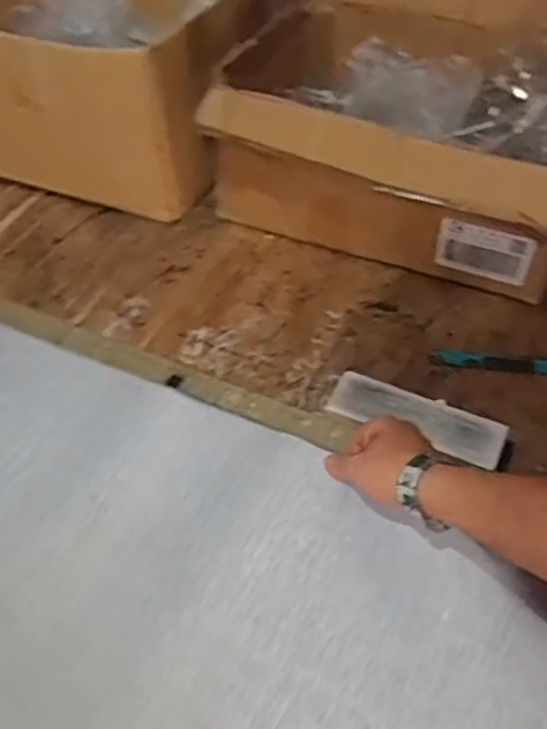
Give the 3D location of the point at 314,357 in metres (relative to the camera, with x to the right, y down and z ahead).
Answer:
(0.047, -0.008, 0.844)

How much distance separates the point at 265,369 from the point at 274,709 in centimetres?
37.9

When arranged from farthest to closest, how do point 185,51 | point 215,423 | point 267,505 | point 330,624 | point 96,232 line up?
point 96,232 > point 185,51 > point 215,423 > point 267,505 > point 330,624

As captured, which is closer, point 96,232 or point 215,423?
point 215,423

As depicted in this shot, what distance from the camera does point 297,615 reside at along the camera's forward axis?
1.982 feet

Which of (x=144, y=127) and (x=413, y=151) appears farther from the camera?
(x=144, y=127)

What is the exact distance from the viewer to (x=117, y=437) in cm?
73.3

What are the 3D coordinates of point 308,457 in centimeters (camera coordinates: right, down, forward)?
(3.4, 9.1, 70.6)

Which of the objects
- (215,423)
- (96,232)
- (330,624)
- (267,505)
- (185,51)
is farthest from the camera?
(96,232)

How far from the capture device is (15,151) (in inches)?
40.78

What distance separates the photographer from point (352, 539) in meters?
0.644

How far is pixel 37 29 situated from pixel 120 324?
483 millimetres

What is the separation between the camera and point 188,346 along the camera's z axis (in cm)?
86.2

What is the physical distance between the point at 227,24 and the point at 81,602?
2.387 feet

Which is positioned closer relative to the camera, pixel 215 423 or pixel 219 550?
pixel 219 550

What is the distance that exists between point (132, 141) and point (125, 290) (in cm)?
19.4

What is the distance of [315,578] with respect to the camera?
625mm

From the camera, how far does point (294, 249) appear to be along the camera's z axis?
0.962 m

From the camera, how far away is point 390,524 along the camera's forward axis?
0.642 meters

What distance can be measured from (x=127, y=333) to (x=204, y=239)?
179 millimetres

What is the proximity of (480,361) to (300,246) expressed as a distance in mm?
288

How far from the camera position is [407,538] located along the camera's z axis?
2.071ft

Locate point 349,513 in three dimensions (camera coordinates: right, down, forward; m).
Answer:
(0.069, 0.137, 0.658)
